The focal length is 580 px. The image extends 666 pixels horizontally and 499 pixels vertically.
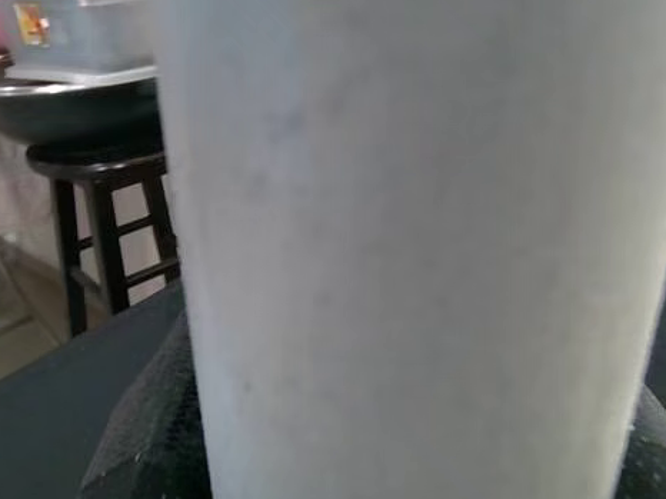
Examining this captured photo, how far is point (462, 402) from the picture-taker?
57 mm

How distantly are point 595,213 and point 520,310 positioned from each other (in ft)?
0.035

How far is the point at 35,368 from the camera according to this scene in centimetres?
32.3

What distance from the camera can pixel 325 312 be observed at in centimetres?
5.4

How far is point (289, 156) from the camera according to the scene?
48 millimetres

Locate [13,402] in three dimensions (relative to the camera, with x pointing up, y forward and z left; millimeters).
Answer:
(-80, 301, 167)

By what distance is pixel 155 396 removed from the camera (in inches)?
2.63

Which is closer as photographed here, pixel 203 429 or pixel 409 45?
pixel 409 45

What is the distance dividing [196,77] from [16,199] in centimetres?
100.9

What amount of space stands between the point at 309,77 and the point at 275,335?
0.025 metres

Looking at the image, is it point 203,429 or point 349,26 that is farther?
point 203,429

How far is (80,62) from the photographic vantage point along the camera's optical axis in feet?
2.229

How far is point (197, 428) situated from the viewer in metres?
0.065

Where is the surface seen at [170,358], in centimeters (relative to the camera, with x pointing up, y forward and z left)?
(-1.3, 7.2, 2.0)

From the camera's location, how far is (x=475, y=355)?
0.179ft

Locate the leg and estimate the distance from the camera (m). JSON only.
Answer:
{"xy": [428, 200], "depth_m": 0.048}
